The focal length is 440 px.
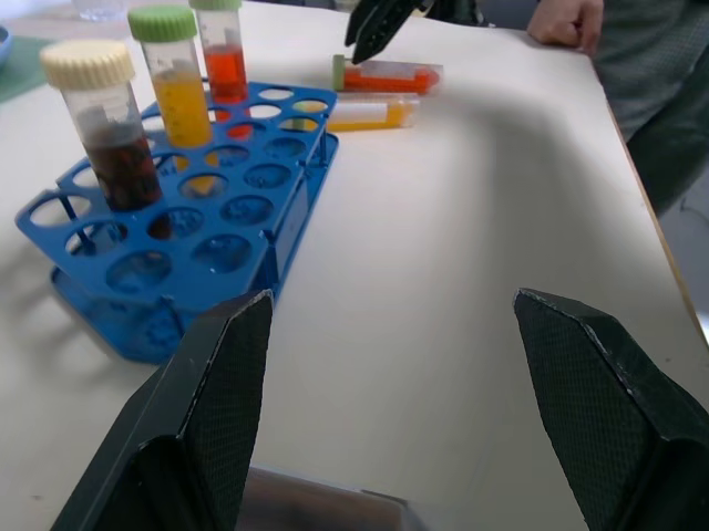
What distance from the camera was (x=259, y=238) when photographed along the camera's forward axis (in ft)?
0.70

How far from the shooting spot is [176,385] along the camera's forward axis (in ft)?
0.21

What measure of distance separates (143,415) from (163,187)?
0.21m

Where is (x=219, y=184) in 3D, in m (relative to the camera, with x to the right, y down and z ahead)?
(-0.078, -0.048, 0.252)

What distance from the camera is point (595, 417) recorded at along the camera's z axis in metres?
0.07

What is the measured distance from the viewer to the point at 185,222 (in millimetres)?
231

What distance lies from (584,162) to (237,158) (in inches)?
11.28

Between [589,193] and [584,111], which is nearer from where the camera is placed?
[589,193]

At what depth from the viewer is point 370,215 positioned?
11.81 inches

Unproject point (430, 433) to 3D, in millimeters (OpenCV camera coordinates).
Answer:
(32, 71, 185)

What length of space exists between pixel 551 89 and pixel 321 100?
304 mm

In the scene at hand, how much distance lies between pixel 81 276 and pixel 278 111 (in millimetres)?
203

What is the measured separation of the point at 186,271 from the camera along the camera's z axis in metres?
0.20

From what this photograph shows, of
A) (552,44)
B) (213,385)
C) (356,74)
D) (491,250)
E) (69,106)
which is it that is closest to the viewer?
(213,385)

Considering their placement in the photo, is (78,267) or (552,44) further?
(552,44)

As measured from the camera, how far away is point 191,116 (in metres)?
0.27

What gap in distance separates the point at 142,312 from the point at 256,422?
0.16 m

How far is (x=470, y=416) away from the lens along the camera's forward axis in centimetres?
19.1

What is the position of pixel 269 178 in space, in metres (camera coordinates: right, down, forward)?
(-0.050, -0.053, 0.261)

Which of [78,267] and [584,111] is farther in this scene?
[584,111]

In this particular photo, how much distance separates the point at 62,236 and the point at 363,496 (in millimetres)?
183

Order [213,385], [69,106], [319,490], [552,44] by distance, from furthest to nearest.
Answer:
[552,44], [69,106], [319,490], [213,385]

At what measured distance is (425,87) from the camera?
39.5cm
